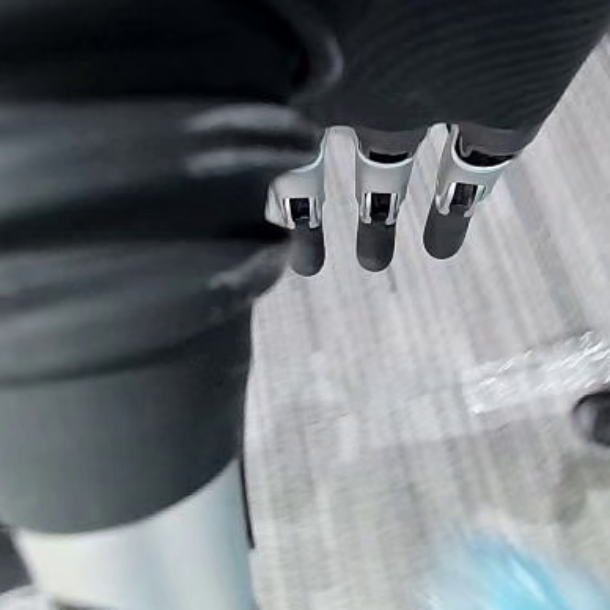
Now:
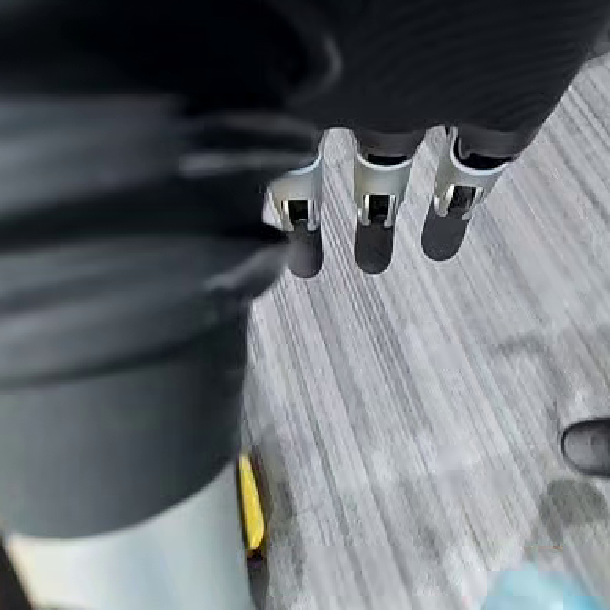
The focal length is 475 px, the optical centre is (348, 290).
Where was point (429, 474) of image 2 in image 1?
hidden
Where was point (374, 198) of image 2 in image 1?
on the gripper
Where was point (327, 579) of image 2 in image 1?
hidden
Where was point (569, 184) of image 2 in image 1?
hidden
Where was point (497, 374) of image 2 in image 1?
[269, 386]
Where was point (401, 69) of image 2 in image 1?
on the gripper
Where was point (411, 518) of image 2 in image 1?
hidden
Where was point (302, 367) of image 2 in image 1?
hidden
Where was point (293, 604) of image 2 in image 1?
hidden
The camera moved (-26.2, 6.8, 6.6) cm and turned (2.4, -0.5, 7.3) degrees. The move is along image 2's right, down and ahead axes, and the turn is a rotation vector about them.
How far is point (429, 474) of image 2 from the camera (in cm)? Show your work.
In image 1: hidden, so can't triangulate
Depth by eye ≈ 56.5 cm
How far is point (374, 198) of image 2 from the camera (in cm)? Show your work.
In image 1: it moves with the camera, so can't triangulate
Depth by eye ≈ 14.8 cm
